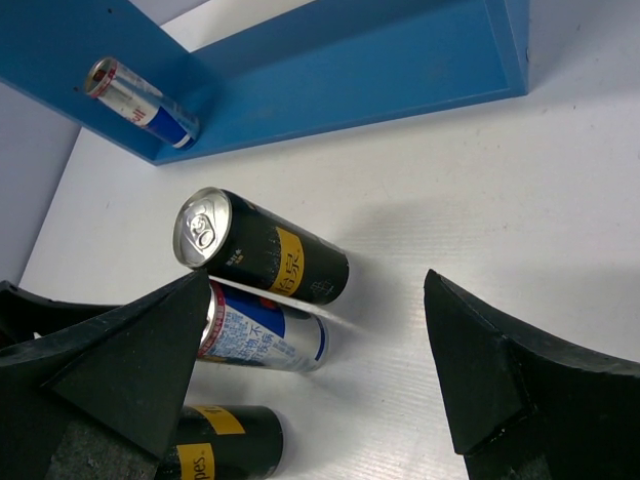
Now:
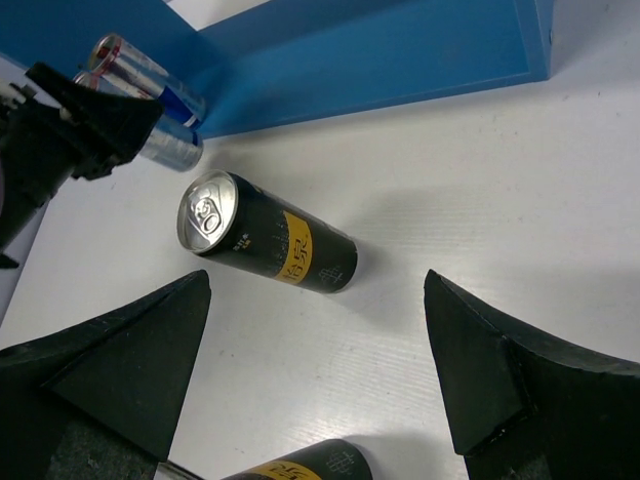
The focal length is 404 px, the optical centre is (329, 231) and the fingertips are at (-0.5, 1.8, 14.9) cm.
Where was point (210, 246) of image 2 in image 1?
[205, 261]
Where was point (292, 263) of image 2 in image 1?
[284, 276]
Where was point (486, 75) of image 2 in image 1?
[468, 91]
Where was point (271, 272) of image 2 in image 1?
[264, 285]
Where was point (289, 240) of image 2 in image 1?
[281, 255]
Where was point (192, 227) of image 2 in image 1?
[187, 242]
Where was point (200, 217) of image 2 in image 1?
[195, 233]
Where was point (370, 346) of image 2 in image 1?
[364, 355]
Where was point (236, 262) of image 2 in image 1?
[230, 275]
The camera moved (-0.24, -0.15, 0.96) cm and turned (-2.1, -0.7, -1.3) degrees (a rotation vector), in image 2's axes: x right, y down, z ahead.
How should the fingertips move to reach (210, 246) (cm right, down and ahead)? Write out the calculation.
Same point in image 1: (205, 261)
Lens distortion: small
With the camera's turn undone = (205, 261) rotated by (2.1, 0.7, 1.3) degrees = (210, 243)
Shift in y = 243 - 246 = -3 px, too small to triangulate
Depth: about 23.5 cm
Right of the camera = (x - centre x) * depth / focal length = (210 - 329) * 23.5 / 404 = -6.9 cm
Down from the camera = (y - centre y) * depth / focal length = (246 - 231) * 23.5 / 404 = 0.9 cm
Offset = (right, down, depth) - fingertips = (-6.9, 0.9, 23.5) - (-0.5, 1.8, 14.9) = (-6.4, -0.9, 8.6) cm
Between the fingers? no
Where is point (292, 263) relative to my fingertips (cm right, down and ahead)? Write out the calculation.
Same point in image 1: (284, 276)
Lens distortion: small
With the camera's turn undone = (284, 276) rotated by (2.1, 0.7, 1.3) degrees = (288, 260)
Shift in x = 288 - 292 = -4 px, too small to triangulate
Depth: about 27.6 cm
Right of the camera = (x - centre x) * depth / focal length = (292 - 329) * 27.6 / 404 = -2.5 cm
Down from the camera = (y - centre y) * depth / focal length = (263 - 231) * 27.6 / 404 = 2.2 cm
Offset = (right, down, depth) - fingertips = (-2.5, 2.2, 27.6) - (-0.5, 1.8, 14.9) = (-2.0, 0.4, 12.7) cm
Between the fingers? no
